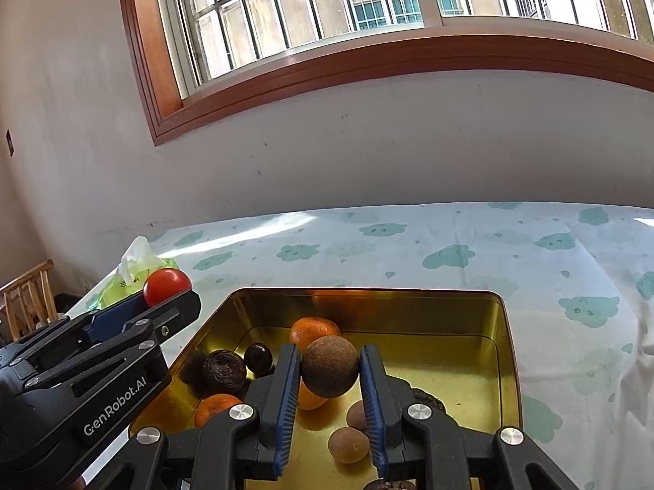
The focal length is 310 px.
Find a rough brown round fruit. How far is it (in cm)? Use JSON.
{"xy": [330, 364], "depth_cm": 11.3}
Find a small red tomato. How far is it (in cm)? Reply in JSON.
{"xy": [164, 282], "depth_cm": 16.3}
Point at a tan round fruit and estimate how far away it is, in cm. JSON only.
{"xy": [349, 446], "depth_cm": 16.7}
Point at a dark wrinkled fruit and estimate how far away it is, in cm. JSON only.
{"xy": [223, 369], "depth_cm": 23.5}
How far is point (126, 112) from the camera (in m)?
0.709
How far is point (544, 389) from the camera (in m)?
0.176
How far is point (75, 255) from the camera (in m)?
1.395
